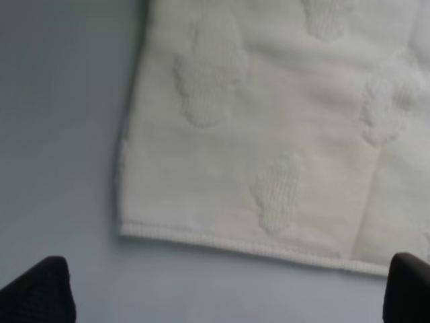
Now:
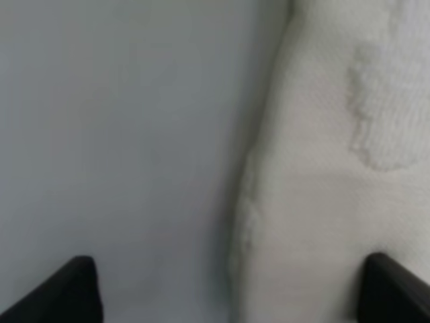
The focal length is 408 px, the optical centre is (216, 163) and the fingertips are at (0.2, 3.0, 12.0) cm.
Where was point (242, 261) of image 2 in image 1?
[120, 176]
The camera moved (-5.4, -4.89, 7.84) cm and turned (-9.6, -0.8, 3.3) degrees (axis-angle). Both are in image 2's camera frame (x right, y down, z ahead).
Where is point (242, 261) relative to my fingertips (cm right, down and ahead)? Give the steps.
Match in image 1: (120, 176)
Lens distortion: small
Without the rotation = (120, 176) rotated by (9.6, 0.8, -3.3) degrees = (124, 113)
Shift in y = 113 − 261 = -148 px
Pixels from centre = 113 − 163 = -50 px
Depth = (focal length × move down − pixels from centre × move ahead) / shift = (408 × (-4.89) − (-50) × 7.84) / (-148) = (-1995.12 − (-392)) / (-148) = -1603.12 / (-148) = 10.8 cm
Right of the camera = (x − centre x) × depth / focal length = (242 − 216) × 10.8 / 408 = 0.7 cm
Down from the camera = (y − centre y) × depth / focal length = (261 − 163) × 10.8 / 408 = 2.6 cm
Offset = (right, down, depth) − fingertips = (0.7, 2.6, 10.8) − (0.2, 3.0, 12.0) = (0.5, -0.4, -1.2) cm
Is that point where the fingertips would close? yes
